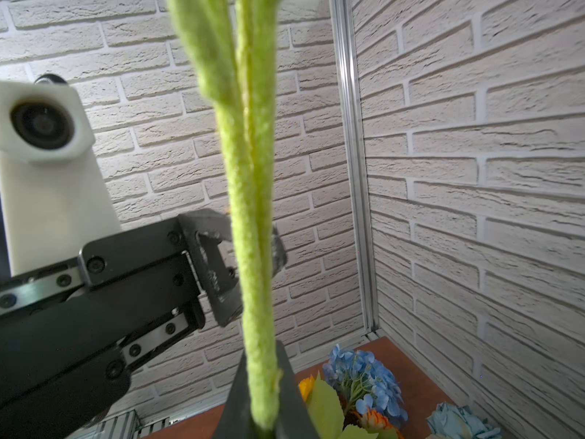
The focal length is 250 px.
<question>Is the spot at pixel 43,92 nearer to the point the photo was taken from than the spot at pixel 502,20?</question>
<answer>Yes.</answer>
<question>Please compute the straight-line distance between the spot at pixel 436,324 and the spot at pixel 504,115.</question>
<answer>42.6 cm.</answer>
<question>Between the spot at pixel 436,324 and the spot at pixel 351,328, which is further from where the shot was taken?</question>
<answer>The spot at pixel 351,328.</answer>
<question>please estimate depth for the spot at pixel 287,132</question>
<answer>61.9 cm.</answer>
